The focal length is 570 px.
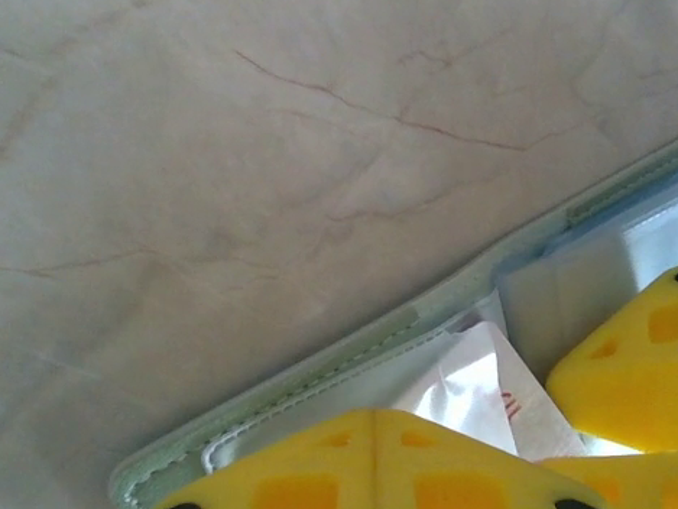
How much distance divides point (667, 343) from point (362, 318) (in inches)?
2.34

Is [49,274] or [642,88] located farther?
[642,88]

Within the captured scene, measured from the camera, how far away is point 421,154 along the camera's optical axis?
104 millimetres

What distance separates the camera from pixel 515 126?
11.2cm

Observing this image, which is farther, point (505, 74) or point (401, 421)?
point (505, 74)

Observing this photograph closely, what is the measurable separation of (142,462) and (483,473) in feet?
0.185

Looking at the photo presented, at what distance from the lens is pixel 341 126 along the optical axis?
9.6 centimetres

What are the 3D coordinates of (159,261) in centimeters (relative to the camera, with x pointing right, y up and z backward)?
(-2.8, -0.1, -8.9)

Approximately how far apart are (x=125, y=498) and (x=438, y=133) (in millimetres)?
83

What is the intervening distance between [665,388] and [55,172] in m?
0.113

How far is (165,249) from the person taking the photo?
89mm

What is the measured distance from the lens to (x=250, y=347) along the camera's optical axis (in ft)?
0.326

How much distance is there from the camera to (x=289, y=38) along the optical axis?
8.9cm

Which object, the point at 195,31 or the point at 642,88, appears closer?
the point at 195,31

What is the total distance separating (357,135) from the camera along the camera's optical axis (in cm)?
9.8

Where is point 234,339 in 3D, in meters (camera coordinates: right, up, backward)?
(-0.017, -0.014, -0.098)

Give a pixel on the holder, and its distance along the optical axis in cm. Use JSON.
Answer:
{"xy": [350, 362], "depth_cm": 10.6}

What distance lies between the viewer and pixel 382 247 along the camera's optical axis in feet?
0.347
